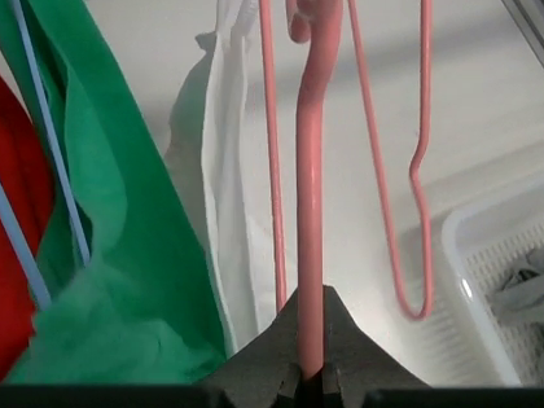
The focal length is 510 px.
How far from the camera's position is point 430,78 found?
2.160 ft

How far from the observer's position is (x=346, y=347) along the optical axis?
9.3 cm

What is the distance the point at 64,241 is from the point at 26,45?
186 mm

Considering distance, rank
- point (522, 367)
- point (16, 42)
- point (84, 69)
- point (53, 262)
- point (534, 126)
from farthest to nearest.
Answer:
point (534, 126), point (522, 367), point (53, 262), point (84, 69), point (16, 42)

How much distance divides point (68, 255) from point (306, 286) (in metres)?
0.381

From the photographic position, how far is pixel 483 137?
0.640m

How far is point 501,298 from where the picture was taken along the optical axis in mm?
546

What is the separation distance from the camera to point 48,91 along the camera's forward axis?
12.49 inches

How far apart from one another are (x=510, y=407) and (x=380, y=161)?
0.582 m

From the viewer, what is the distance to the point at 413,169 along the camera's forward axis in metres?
0.598

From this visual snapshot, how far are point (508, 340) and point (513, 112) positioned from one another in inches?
12.02

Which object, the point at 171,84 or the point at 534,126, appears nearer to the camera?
the point at 171,84

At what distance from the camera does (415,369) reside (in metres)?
0.526

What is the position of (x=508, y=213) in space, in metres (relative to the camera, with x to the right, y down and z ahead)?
(0.259, 0.009, 0.536)

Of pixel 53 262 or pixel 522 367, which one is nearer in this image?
pixel 53 262

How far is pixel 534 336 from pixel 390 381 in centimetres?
56.5

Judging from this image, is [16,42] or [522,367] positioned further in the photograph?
[522,367]

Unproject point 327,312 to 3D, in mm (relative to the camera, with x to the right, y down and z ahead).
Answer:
(12, 25, 113)

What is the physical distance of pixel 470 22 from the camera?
27.53 inches

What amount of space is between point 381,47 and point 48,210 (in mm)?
449

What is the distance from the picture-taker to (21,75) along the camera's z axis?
12.62 inches

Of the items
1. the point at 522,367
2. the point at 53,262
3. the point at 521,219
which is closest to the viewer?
the point at 53,262

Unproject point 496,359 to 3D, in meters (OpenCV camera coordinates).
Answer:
(0.202, 0.140, 0.433)
